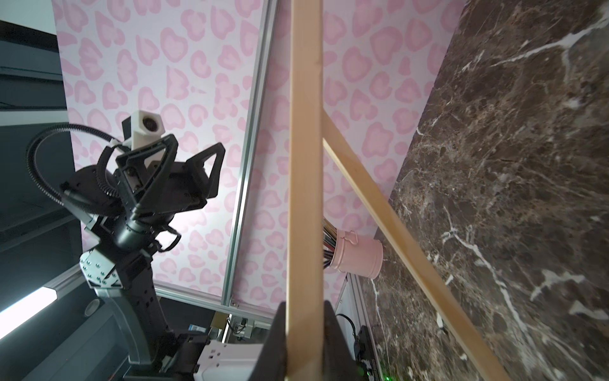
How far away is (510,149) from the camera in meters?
0.25

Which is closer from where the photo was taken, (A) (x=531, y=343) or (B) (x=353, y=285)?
(A) (x=531, y=343)

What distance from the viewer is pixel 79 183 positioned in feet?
0.93

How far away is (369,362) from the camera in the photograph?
419 mm

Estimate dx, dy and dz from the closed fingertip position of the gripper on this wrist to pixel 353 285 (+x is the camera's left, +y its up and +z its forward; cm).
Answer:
(-15.4, -21.1, 54.1)

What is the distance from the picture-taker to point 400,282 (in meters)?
0.40

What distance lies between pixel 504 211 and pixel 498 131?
98mm

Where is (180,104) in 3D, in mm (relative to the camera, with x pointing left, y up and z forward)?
(337, 223, 587)

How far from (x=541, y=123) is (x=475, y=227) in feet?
0.40

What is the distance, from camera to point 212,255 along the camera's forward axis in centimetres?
73.6

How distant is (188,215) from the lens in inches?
27.37

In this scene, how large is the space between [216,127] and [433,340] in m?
0.63

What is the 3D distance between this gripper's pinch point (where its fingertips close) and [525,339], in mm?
233

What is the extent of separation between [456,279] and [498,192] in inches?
4.47

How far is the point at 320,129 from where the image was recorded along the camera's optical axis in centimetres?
8.0

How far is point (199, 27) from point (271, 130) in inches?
11.16

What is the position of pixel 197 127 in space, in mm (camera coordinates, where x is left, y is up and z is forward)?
(297, 169, 604)

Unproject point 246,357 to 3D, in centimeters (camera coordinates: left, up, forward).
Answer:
(10.3, -28.7, 39.4)

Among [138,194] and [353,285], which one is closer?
[138,194]

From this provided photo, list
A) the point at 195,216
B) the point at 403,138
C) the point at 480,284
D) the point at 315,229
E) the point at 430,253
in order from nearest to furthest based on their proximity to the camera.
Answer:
the point at 315,229
the point at 480,284
the point at 430,253
the point at 403,138
the point at 195,216

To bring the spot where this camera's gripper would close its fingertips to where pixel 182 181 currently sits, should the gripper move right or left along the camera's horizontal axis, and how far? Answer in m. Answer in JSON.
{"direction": "left", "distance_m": 0.176}

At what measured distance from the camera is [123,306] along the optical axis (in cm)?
32.3

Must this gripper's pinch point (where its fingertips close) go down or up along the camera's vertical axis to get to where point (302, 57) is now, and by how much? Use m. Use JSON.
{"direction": "up", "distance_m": 0.100}

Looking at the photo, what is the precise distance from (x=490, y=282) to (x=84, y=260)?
1.725 ft

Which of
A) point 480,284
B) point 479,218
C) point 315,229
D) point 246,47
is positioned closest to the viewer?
point 315,229

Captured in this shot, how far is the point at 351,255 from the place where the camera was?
49.0 cm

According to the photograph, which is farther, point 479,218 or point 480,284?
point 479,218
